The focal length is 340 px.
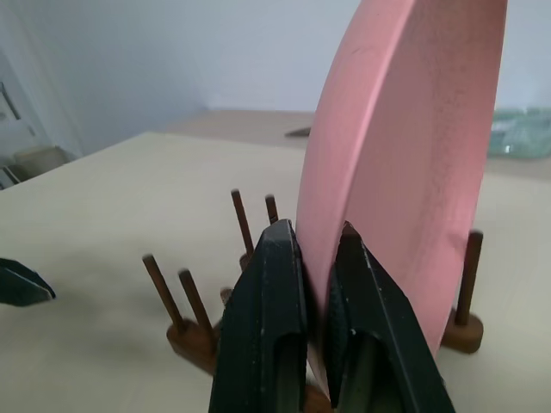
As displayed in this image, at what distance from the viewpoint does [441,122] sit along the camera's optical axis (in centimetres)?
16.6

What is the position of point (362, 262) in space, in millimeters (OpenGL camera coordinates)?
(18, -11, -68)

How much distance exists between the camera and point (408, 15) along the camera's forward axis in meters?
0.062

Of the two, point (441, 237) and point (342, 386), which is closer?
point (342, 386)

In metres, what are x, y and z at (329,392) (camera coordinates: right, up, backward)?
(0.012, -0.037, -0.068)

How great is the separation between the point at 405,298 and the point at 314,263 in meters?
0.018

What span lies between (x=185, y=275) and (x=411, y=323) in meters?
0.186

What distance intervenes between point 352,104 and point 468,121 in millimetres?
145

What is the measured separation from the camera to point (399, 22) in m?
0.061

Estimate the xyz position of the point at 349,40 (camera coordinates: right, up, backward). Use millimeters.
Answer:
(17, 35, -72)

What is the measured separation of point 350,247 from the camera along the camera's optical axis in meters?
0.072

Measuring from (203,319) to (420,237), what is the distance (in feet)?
0.506

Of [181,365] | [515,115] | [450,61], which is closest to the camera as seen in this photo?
[450,61]

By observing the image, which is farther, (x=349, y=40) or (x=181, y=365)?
(x=181, y=365)

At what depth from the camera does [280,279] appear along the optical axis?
63mm

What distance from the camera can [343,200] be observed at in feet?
0.204

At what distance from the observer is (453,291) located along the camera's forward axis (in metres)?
0.185

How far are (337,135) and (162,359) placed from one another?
27.7 cm

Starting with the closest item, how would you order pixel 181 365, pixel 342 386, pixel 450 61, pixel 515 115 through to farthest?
pixel 342 386, pixel 450 61, pixel 181 365, pixel 515 115

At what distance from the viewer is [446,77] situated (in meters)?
0.160

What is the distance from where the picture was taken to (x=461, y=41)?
15.6 centimetres

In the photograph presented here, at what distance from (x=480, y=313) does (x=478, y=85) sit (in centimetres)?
17.1

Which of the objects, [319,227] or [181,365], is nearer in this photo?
[319,227]
